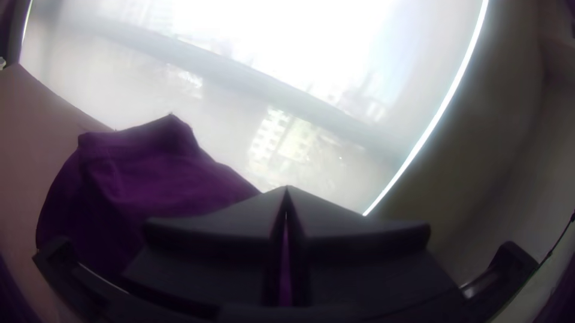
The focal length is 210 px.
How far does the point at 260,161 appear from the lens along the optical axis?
557 millimetres

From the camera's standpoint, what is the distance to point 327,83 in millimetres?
481

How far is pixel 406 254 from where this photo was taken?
36 mm

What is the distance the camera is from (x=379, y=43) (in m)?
0.436

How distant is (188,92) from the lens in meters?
0.464

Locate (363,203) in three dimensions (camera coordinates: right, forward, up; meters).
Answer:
(0.262, 0.659, -0.232)

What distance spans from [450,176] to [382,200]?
25.9cm

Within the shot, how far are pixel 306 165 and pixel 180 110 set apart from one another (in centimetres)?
37.4

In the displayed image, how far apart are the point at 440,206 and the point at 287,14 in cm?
70.9

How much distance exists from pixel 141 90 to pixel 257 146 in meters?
0.361

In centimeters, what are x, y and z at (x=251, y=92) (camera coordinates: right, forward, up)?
(-8.8, 48.0, 10.7)

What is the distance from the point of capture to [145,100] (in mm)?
454

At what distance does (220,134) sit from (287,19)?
1.082ft

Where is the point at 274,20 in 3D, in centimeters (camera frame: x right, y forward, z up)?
(-3.2, 41.1, 26.5)

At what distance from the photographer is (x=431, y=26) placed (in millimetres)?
403

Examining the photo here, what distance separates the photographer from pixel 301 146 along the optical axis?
0.551 metres

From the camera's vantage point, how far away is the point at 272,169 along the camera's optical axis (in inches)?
22.52

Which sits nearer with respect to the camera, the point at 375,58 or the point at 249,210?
the point at 249,210

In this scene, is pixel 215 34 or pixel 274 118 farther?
pixel 274 118

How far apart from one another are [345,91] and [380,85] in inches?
3.95

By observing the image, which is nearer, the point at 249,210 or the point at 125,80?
the point at 249,210
